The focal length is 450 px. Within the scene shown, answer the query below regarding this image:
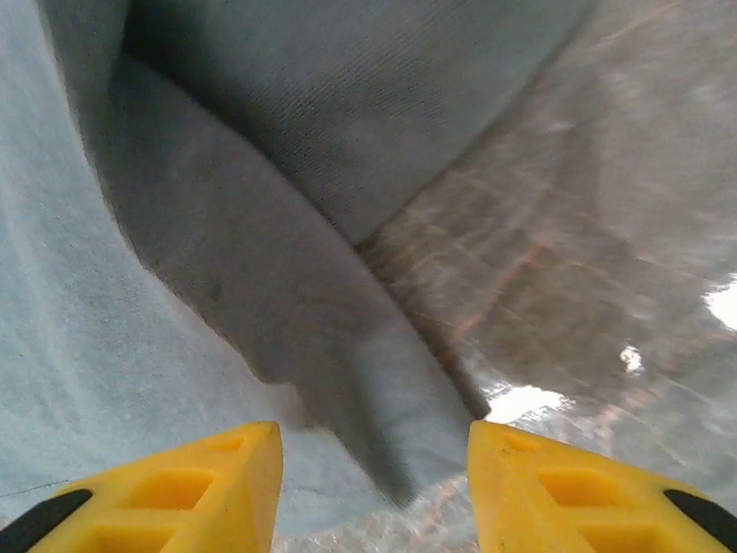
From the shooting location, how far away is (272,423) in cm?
8.7

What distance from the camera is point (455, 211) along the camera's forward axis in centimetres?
10.0

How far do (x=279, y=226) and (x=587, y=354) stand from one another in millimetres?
75

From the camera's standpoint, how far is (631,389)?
0.10m

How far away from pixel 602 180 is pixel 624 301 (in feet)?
0.09

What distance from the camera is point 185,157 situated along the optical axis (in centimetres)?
9.9

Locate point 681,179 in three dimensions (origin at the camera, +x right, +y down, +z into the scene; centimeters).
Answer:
(5.9, -1.8, 8.5)

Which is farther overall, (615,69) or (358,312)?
(358,312)

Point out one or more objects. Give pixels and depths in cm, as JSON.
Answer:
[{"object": "shirt", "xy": [392, 426], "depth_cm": 11.5}]

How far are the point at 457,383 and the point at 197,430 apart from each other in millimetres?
71

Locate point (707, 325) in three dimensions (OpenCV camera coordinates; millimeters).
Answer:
(68, 11, 91)

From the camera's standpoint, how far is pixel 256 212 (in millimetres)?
101

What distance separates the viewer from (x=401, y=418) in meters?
0.11

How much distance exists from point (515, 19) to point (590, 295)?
5.8 cm

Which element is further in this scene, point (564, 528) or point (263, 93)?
point (263, 93)

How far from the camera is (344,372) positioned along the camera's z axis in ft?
0.36

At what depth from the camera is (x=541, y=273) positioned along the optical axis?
0.321ft

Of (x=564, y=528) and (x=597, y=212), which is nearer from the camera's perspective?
(x=564, y=528)
